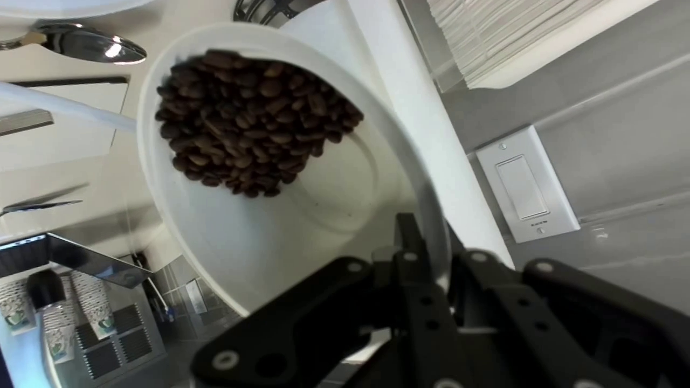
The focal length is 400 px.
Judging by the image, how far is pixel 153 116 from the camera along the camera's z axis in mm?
174

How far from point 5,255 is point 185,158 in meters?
0.990

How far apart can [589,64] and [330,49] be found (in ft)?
0.840

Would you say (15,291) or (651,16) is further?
(15,291)

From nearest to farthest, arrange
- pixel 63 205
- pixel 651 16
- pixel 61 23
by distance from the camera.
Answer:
pixel 61 23 < pixel 651 16 < pixel 63 205

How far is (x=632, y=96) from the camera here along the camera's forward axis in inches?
14.05

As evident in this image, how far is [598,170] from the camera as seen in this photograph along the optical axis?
15.20 inches

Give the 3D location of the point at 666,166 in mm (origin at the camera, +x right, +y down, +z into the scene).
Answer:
(282, -26, 351)

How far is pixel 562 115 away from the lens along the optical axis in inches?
15.66

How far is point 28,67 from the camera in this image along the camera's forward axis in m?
0.343

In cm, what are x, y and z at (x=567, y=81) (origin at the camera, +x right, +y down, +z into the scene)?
(21.8, -11.4, 39.5)

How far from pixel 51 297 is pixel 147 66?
1316 mm

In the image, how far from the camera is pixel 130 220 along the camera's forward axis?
106.3cm

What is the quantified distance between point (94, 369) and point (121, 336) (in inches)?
5.84

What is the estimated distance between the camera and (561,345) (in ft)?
0.263

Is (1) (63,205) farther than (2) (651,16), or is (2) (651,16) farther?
(1) (63,205)

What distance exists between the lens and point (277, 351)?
8.7 cm

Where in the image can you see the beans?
(254, 120)
